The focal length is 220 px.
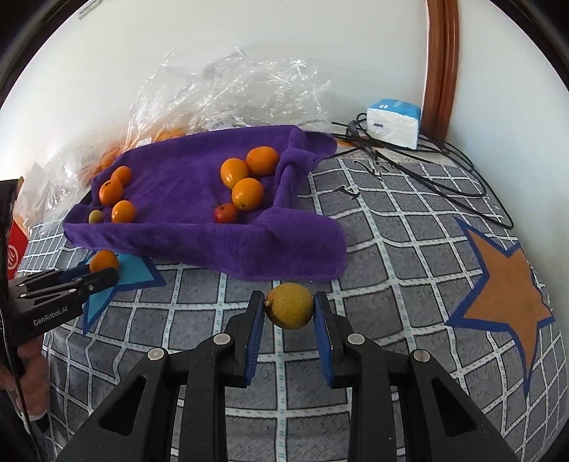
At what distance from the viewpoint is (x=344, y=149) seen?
0.298 meters

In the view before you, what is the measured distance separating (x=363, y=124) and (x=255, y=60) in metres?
0.251

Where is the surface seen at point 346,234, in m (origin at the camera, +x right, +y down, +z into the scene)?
(0.048, -0.006, 0.180)

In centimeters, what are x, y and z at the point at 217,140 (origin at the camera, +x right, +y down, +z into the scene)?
(-10.9, -15.3, 29.5)

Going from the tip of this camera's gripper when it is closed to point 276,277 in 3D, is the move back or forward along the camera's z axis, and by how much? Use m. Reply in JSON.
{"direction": "forward", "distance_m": 0.032}

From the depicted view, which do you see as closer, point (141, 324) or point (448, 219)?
point (141, 324)

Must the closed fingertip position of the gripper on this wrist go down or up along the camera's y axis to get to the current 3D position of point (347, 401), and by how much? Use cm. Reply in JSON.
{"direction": "down", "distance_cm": 5.8}

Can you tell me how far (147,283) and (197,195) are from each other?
0.114 metres

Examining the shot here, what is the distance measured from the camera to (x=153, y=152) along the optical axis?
1.003ft

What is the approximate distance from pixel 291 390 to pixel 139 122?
52.5 centimetres

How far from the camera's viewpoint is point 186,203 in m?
0.227

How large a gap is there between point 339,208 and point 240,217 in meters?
0.093

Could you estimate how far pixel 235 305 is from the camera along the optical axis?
0.151 meters

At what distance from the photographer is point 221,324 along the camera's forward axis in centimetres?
14.0

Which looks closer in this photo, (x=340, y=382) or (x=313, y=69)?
(x=340, y=382)

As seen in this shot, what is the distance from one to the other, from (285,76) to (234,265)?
315 millimetres

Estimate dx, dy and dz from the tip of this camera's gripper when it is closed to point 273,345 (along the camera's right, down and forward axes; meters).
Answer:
(-0.011, 0.030, 0.000)

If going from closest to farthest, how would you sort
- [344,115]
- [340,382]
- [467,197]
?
[340,382], [467,197], [344,115]

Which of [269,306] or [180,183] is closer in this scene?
[269,306]

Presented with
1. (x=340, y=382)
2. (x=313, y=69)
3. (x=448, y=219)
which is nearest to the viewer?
(x=340, y=382)

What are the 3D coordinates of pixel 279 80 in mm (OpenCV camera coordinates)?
(-16, -270, 295)

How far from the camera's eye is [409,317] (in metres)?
0.121

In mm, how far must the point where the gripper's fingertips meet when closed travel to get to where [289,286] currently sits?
23

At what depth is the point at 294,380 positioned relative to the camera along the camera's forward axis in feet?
0.375

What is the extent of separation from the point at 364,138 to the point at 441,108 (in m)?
0.265

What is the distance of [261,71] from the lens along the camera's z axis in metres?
0.287

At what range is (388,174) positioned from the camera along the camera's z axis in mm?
248
